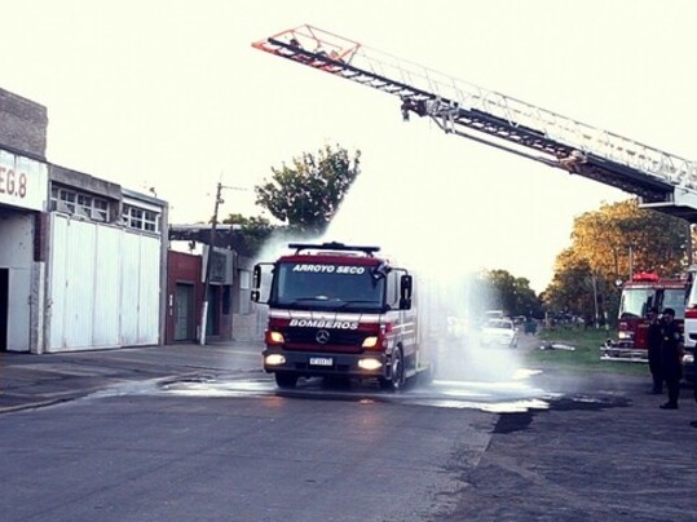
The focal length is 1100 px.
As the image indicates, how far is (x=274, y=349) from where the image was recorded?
21.5 meters

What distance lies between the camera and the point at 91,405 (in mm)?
18808

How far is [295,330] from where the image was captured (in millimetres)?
21209

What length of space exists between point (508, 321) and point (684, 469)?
4601cm

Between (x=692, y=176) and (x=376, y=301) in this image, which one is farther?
(x=692, y=176)

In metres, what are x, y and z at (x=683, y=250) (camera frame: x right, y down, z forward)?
(21.37, -0.70, 70.07)

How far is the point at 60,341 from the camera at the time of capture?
3271cm

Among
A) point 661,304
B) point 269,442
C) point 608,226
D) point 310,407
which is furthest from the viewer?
point 608,226

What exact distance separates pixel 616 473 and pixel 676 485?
2.71 ft

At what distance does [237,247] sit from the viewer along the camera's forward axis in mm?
54865

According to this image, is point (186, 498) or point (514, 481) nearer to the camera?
point (186, 498)

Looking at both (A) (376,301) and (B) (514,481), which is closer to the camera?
(B) (514,481)

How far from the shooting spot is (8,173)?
29658mm

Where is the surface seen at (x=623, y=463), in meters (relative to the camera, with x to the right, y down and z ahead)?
(3.25, 2.39, 12.92)

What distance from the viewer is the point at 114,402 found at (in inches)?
756

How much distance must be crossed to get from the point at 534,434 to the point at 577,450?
1619 millimetres

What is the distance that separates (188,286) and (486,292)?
1288 centimetres

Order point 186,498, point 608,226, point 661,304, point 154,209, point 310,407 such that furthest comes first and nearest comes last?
point 608,226 > point 154,209 > point 661,304 > point 310,407 > point 186,498

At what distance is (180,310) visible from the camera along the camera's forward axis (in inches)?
1849

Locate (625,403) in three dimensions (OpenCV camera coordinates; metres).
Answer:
(5.48, 2.83, 21.71)

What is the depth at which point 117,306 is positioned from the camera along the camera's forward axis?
3681 cm

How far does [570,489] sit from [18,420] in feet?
28.8

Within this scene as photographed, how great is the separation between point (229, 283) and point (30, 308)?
2067cm
